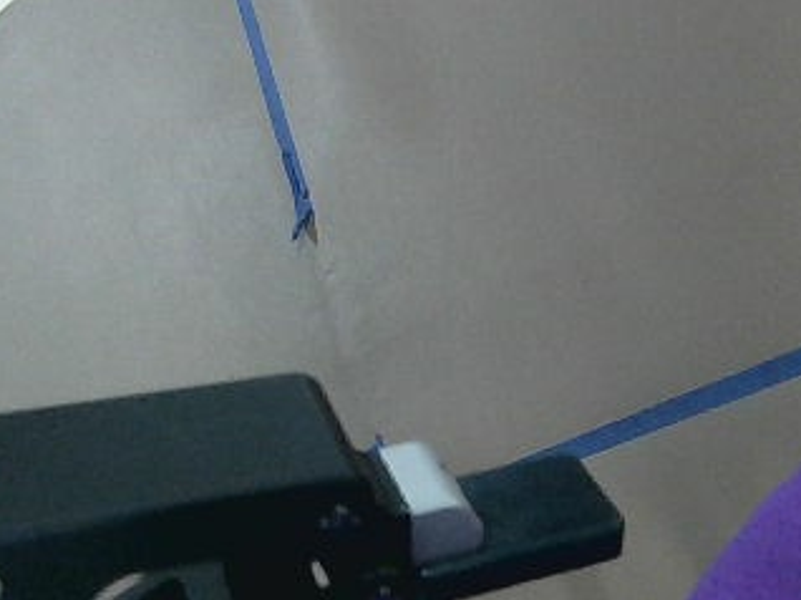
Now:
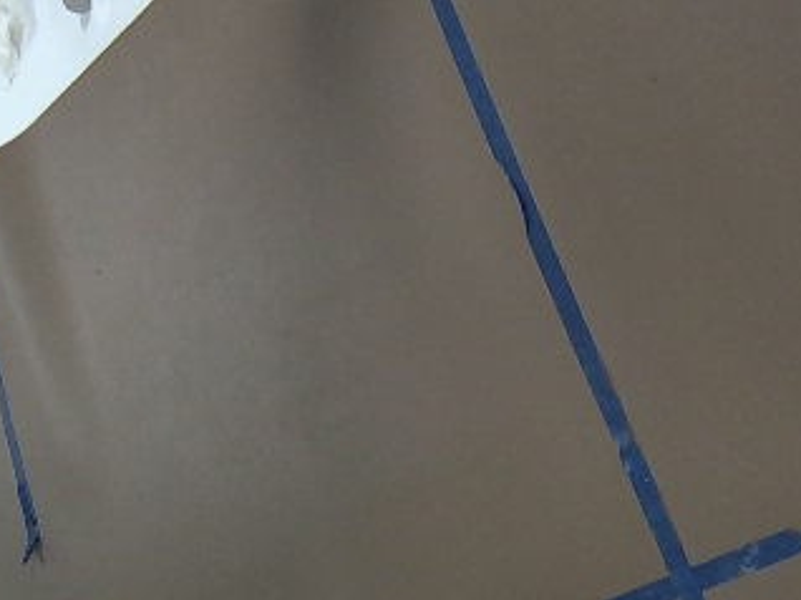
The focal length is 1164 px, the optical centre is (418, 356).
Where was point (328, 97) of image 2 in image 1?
out of view
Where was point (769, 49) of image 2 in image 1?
out of view
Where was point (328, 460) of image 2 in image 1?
[777, 53]
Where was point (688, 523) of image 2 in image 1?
out of view
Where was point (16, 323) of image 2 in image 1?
out of view
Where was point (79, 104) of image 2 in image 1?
out of view
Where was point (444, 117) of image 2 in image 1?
out of view
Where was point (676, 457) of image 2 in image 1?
out of view
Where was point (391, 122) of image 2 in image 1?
out of view
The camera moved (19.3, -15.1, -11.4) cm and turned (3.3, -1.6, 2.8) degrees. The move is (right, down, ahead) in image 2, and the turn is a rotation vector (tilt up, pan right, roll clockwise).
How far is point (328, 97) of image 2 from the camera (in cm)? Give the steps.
In image 1: out of view, so can't triangulate
Estimated depth ≈ 57.9 cm
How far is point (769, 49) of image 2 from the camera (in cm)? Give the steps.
In image 1: out of view, so can't triangulate
Estimated depth ≈ 43.8 cm
